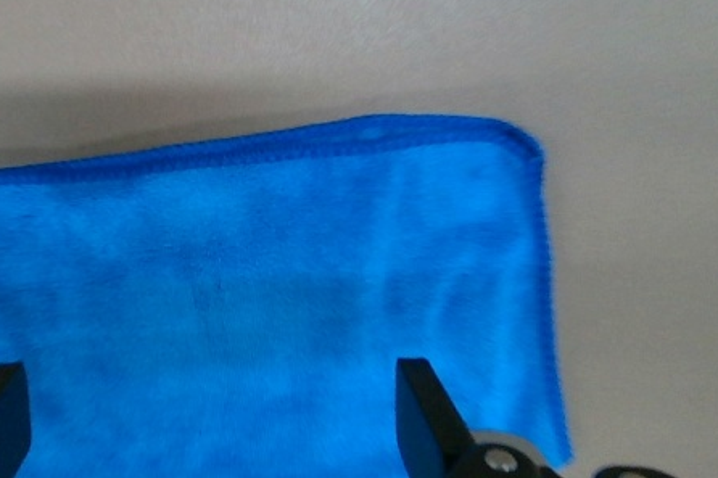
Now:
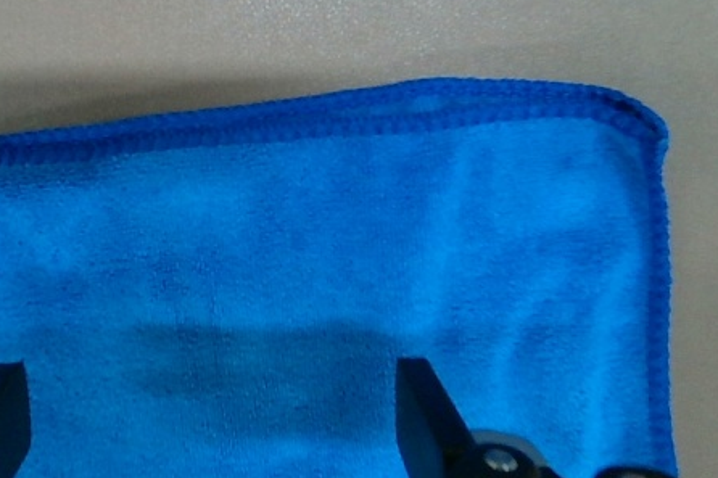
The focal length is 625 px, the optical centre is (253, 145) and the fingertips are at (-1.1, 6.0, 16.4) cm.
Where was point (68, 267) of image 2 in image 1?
[114, 257]
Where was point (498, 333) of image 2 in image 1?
[428, 299]
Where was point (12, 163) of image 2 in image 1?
[73, 182]
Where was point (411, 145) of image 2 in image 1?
[360, 164]
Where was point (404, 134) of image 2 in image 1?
[355, 156]
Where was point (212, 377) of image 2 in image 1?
[220, 336]
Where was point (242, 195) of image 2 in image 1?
[239, 201]
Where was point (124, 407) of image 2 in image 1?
[156, 359]
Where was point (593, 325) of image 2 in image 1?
[498, 292]
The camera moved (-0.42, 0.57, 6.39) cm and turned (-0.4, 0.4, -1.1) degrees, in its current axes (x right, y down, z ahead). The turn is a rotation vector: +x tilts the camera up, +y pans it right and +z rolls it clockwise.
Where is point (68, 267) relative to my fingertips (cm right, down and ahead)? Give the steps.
Match in image 1: (114, 257)
Lens distortion: small
Without the rotation = (114, 257) rotated by (0.4, -0.4, 1.1) degrees = (108, 250)
Disparity in x = 108 - 68 = 40 px
Pixels from centre = 108 - 253 = -145 px
Depth = (focal length * move right - pixels from centre * move ahead) / disparity = (625 * (-0.42) - (-145) * 6.39) / 40 = (-262.5 - (-926.55)) / 40 = 664.05 / 40 = 16.6 cm
Right of the camera = (x - centre x) * depth / focal length = (68 - 253) * 16.6 / 625 = -4.9 cm
Down from the camera = (y - centre y) * depth / focal length = (267 - 145) * 16.6 / 625 = 3.2 cm
From the fingertips = (right, down, depth) - fingertips = (-4.9, 3.2, 16.6) - (-1.1, 6.0, 16.4) = (-3.8, -2.8, 0.2) cm
Between the fingers? no
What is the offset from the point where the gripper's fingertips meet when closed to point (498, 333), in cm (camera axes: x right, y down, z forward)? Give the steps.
Match in image 1: (428, 299)
Lens distortion: small
Without the rotation = (428, 299) rotated by (0.4, -0.4, 1.1) degrees = (420, 297)
Disparity in x = 420 - 498 = -78 px
Pixels from centre = 420 - 253 = 167 px
Depth = (focal length * move right - pixels from centre * move ahead) / disparity = (625 * (-0.42) - 167 * 6.39) / (-78) = (-262.5 - 1067.13) / (-78) = -1329.63 / (-78) = 17.0 cm
Right of the camera = (x - centre x) * depth / focal length = (498 - 253) * 17.0 / 625 = 6.7 cm
Down from the camera = (y - centre y) * depth / focal length = (333 - 145) * 17.0 / 625 = 5.1 cm
From the fingertips = (right, down, depth) - fingertips = (6.7, 5.1, 17.0) - (-1.1, 6.0, 16.4) = (7.8, -0.9, 0.6) cm
Between the fingers? no
